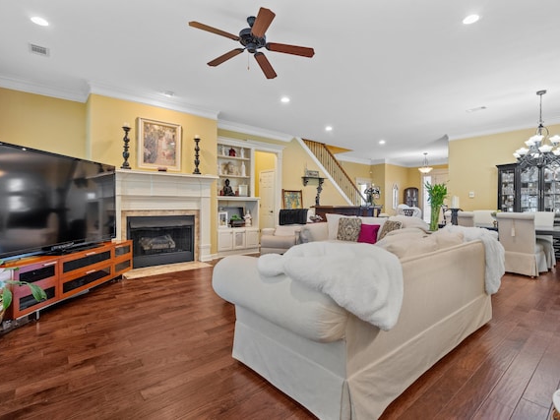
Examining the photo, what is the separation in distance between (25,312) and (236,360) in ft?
6.66

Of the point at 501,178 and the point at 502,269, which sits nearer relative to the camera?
the point at 502,269

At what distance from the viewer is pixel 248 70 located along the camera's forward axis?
3.85 meters

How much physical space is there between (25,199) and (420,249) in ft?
11.5

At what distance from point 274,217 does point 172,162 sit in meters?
2.88

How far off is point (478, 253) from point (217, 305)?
8.16 ft

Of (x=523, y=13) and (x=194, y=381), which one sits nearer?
(x=194, y=381)

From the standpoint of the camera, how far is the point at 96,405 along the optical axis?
1570mm

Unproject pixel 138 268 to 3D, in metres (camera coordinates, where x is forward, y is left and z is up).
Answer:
(4.78, 2.28, -0.94)

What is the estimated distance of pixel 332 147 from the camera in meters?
9.01

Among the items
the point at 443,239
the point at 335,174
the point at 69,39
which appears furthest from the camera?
the point at 335,174

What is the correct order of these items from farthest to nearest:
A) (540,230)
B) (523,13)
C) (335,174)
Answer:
1. (335,174)
2. (540,230)
3. (523,13)

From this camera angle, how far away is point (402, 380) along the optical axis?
5.17ft

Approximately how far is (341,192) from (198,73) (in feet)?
19.0

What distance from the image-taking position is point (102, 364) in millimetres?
1977

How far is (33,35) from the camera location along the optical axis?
127 inches

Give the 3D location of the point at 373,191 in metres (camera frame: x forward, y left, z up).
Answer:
(8.33, -2.73, 0.54)

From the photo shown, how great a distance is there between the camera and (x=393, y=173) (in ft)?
36.8

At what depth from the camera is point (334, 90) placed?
14.8 feet

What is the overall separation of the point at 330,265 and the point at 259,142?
5964 millimetres

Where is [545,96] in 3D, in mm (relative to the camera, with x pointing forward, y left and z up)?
(4428, -4227, 1799)

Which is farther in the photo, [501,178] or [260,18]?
[501,178]

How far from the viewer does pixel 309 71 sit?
12.6 feet
